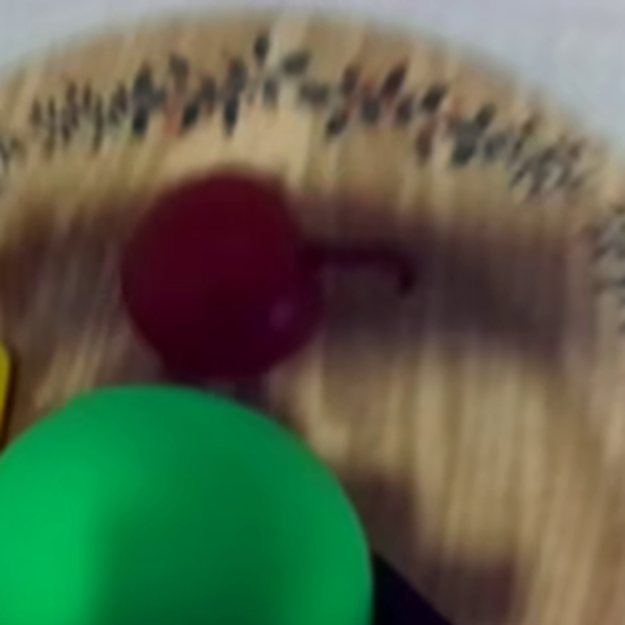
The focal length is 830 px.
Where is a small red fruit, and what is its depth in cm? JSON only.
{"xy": [221, 276], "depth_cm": 18.2}
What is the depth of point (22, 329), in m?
0.234
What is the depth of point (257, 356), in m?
0.190
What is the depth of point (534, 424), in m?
0.203
